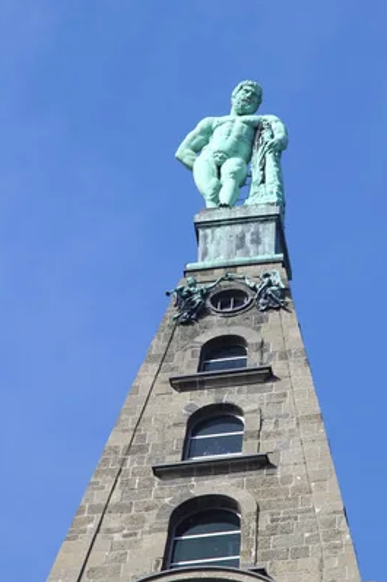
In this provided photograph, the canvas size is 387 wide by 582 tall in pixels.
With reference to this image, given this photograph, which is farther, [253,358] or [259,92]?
[259,92]

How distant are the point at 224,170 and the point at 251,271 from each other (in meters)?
5.99

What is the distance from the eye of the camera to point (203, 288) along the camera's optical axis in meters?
64.9

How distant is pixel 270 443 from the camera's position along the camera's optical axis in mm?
57216

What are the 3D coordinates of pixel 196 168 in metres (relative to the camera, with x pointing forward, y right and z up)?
(71.91, 0.08, 3.43)

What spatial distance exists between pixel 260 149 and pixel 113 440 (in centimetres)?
1565

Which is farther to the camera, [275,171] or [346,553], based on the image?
[275,171]

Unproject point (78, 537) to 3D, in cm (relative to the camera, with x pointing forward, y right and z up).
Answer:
(5502, -248, -528)

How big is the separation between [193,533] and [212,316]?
10.0m

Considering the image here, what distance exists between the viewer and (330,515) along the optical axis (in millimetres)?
54184

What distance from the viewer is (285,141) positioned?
7217 cm

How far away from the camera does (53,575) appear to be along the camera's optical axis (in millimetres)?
53815

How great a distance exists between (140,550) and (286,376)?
7.64m

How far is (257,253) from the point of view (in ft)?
220

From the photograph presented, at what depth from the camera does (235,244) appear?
67.5m

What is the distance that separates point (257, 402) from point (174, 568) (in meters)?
7.21

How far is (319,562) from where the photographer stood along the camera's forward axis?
173ft

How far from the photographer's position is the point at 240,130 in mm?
72500

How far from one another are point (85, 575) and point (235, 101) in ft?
77.1

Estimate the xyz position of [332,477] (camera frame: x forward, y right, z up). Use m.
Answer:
(55.61, 3.02, -4.05)

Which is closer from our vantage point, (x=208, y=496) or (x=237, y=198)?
(x=208, y=496)
